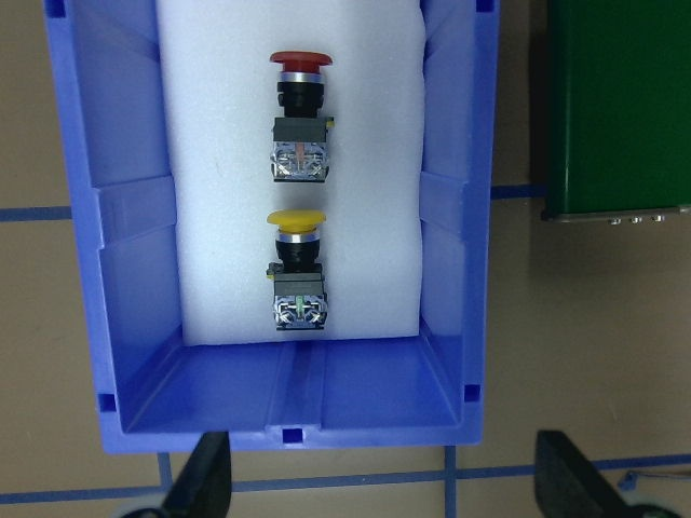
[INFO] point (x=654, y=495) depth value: 44.4 centimetres
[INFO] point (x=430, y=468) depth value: 43.0 centimetres
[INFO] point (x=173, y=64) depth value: 32.4 centimetres
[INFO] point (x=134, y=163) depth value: 28.4 centimetres
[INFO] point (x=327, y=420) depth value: 27.5 centimetres
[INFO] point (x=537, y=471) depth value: 14.4 centimetres
